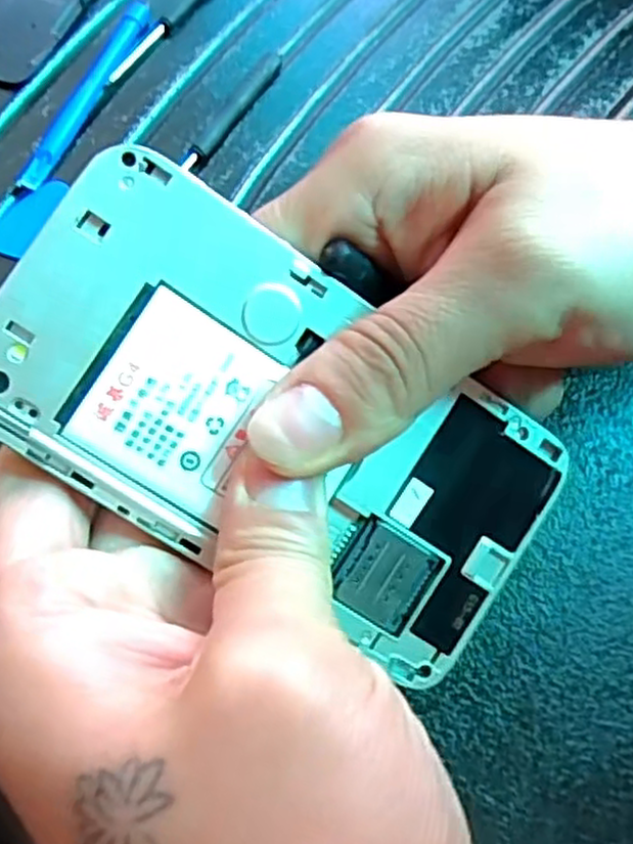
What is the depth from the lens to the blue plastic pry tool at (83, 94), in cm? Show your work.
Opposite edges: (146, 3), (24, 191)
Physical size across the line of sight: about 7.6 cm
Apparent size = sqrt((146 - 24)^2 + (191 - 3)^2) = 224 px
Focal length: about 770 px
Distance from the camera = focal length * physical size / apparent size = 770 * 7.6 / 224 = 26.1 cm
